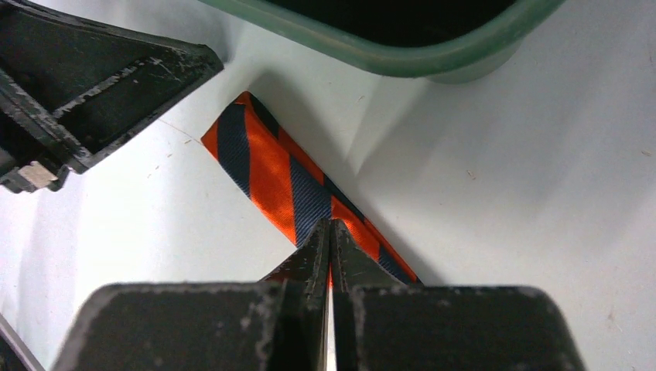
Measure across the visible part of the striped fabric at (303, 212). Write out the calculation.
True size ≈ 3.5 cm
Opposite edges: (282, 232), (334, 184)
Apparent size = √((334 - 282)² + (232 - 184)²) = 71 px
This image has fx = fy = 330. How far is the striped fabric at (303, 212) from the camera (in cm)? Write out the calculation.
Depth = focal length × true size / apparent size = 330 × 3.5 / 71 = 16.3 cm
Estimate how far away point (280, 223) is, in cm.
16.2
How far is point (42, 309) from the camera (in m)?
0.324
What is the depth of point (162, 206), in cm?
22.5
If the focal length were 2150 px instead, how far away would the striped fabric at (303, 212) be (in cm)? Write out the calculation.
Depth = focal length × true size / apparent size = 2150 × 3.5 / 71 = 106.0 cm
